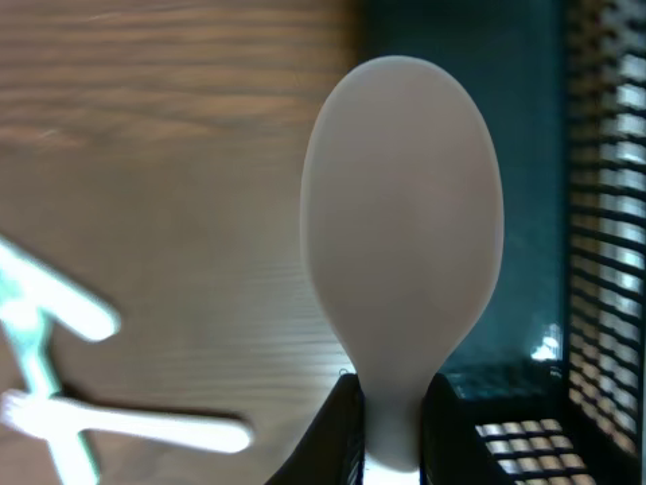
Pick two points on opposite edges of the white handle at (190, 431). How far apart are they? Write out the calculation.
True size ≈ 11.2 cm
Opposite edges: (82, 421), (250, 438)
Size in pixels = sqrt((250 - 82)^2 + (438 - 421)^2) = 169 px
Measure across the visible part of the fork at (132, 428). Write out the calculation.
True size ≈ 16.6 cm
Opposite edges: (0, 410), (248, 444)
Size in pixels = sqrt((248 - 0)^2 + (444 - 410)^2) = 250 px
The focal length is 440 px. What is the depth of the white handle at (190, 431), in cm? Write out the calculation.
Depth = focal length * true size / size in pixels = 440 * 11.2 / 169 = 29.2 cm
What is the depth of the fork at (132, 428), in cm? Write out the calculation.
Depth = focal length * true size / size in pixels = 440 * 16.6 / 250 = 29.2 cm
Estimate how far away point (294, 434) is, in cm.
29.7
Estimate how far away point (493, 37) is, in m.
0.253
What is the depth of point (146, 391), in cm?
28.8
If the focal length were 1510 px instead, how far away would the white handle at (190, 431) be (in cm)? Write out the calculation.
Depth = focal length * true size / size in pixels = 1510 * 11.2 / 169 = 100.1 cm
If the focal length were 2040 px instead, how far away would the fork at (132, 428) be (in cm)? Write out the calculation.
Depth = focal length * true size / size in pixels = 2040 * 16.6 / 250 = 135.5 cm
